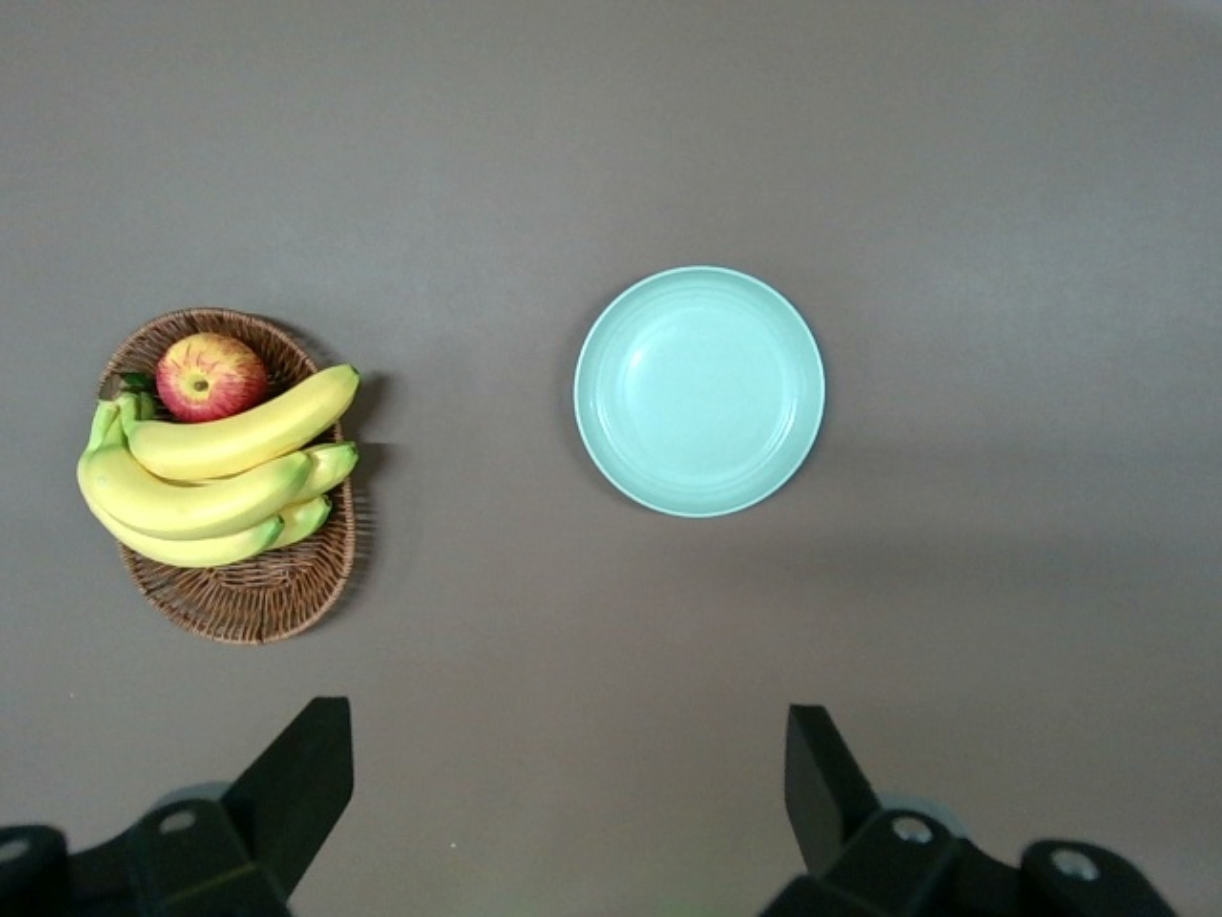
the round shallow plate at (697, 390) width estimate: 19.8cm
